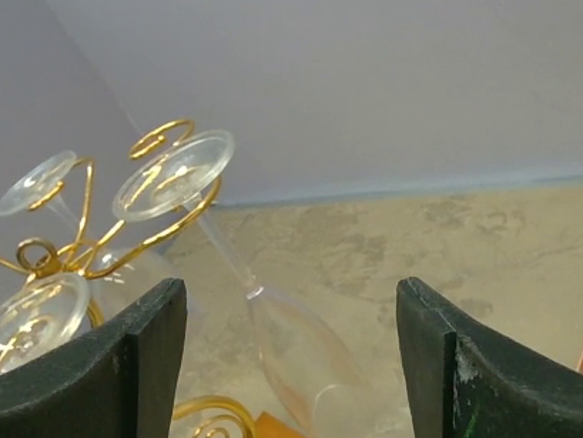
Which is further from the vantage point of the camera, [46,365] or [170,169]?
[170,169]

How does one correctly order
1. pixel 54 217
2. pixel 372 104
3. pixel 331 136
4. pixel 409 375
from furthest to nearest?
pixel 54 217
pixel 331 136
pixel 372 104
pixel 409 375

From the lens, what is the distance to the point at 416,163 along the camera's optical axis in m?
0.769

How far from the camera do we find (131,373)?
0.098 m

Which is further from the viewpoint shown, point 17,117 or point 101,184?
point 101,184

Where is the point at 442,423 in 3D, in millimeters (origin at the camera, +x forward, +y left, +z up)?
(102, -28, -38)

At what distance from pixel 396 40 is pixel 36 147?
57.2 cm

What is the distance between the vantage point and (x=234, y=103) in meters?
0.853

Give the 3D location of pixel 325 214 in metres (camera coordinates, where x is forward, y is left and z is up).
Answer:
(0.835, -0.051, 0.006)

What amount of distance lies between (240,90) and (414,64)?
0.908ft

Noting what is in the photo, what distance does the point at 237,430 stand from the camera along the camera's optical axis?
0.600 m

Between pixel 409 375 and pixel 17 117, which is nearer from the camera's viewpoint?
pixel 409 375

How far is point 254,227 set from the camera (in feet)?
2.972

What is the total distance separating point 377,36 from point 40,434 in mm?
656

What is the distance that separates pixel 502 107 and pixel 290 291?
345 mm

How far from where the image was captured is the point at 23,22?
2.821 feet

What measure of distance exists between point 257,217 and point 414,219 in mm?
293

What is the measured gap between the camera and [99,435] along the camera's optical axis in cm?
8.3

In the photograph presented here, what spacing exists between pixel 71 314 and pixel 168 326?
0.113 m

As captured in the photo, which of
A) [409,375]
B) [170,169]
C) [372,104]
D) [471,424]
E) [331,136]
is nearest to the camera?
[471,424]

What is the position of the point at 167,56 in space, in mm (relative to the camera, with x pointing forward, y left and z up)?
(849, 187, 245)

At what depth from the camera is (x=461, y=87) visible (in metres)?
0.656

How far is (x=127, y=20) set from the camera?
83.6 cm
